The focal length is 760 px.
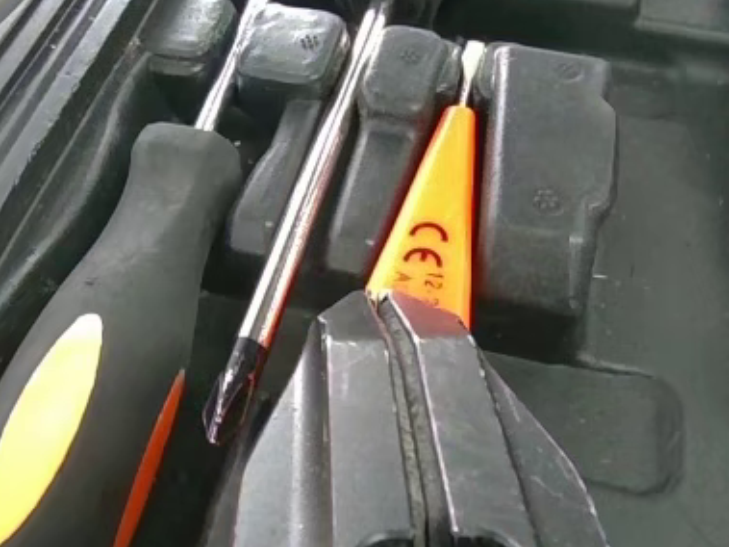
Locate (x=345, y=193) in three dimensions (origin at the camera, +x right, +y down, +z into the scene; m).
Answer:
(-0.003, -0.013, 0.122)

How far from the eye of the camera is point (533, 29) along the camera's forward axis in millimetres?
157

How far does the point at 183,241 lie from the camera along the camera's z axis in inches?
4.46

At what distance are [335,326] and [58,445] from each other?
3.8 centimetres

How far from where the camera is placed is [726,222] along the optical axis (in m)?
0.14

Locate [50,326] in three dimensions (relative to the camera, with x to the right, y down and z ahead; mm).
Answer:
(-43, 7, 101)

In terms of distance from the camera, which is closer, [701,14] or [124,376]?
[124,376]

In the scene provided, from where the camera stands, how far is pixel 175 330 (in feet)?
0.35

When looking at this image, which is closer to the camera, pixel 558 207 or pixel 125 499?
pixel 125 499

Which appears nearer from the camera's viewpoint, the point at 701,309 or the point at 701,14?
the point at 701,309

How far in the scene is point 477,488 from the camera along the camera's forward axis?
2.42 inches

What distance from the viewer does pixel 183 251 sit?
11.3 cm

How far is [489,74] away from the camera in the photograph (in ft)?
0.44

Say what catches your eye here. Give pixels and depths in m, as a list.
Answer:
- slim orange tester screwdriver (427, 210): 0.117 m

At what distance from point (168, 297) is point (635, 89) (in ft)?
0.33

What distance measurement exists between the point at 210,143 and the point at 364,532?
0.265 ft

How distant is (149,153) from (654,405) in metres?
0.09

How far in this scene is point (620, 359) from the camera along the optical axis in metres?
0.12
